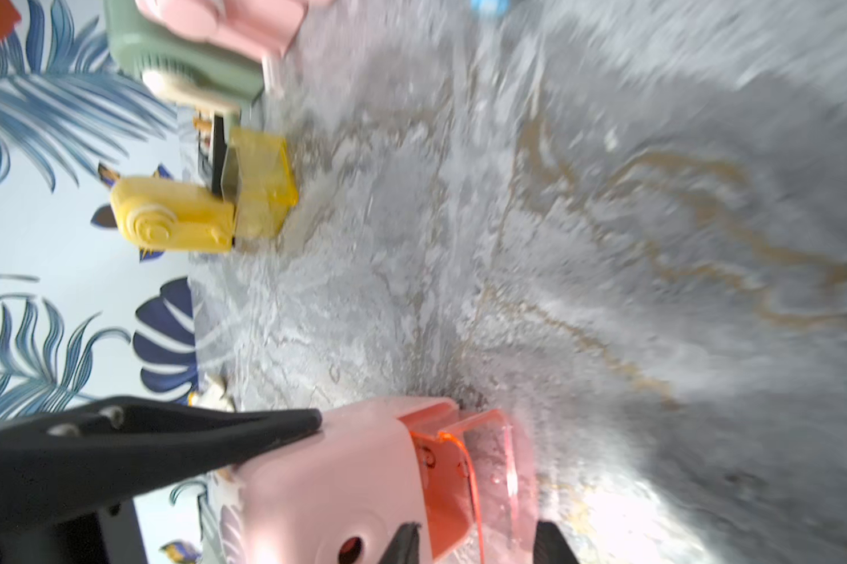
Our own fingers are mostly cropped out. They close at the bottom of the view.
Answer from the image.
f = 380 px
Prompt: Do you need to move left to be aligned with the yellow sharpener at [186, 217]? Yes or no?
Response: yes

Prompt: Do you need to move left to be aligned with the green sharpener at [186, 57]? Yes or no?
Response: yes

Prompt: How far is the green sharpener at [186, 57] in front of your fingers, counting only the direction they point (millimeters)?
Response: 232

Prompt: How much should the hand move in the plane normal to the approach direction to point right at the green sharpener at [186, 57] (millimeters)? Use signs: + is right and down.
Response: -193, -123

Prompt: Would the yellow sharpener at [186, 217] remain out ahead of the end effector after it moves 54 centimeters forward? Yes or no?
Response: no

